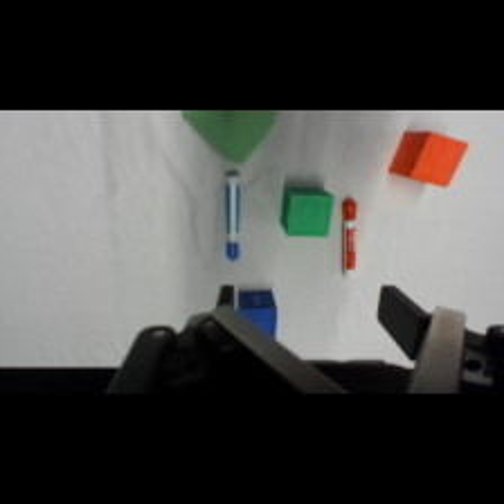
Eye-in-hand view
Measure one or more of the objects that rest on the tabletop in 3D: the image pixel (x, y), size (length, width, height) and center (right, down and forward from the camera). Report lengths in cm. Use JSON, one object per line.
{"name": "orange cube", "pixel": [433, 158], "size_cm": [5.9, 5.4, 5.6], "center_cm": [22.1, -12.0, 35.4]}
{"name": "green cube", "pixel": [304, 212], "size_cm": [6.1, 5.8, 5.0], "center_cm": [7.0, -5.8, 37.0]}

